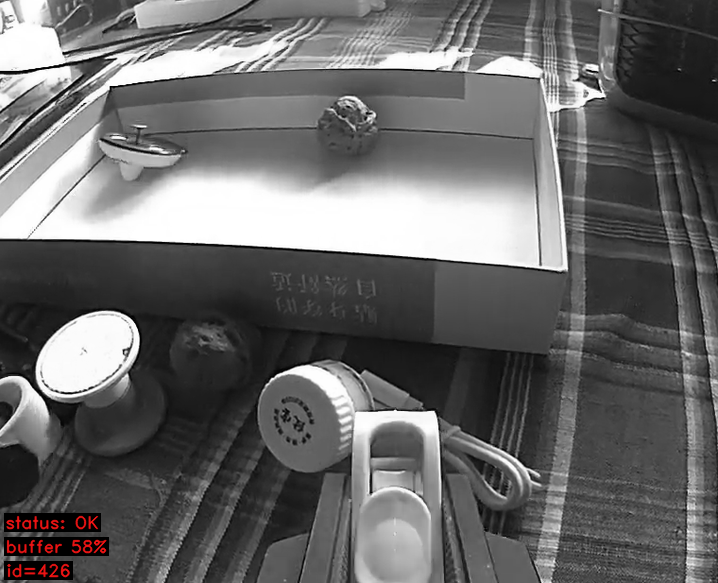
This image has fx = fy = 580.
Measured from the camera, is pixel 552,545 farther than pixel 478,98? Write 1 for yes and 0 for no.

0

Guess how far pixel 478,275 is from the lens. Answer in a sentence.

It's 6.3 in away.

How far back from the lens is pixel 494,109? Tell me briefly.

Close to 10.7 in.

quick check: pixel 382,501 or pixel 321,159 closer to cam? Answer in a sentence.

Pixel 382,501 sits closer.

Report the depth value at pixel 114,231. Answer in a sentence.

That's 9.9 in.

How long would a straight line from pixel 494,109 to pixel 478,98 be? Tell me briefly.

Looks like 0.4 in.

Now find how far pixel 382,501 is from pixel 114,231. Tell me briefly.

Roughly 7.9 in.

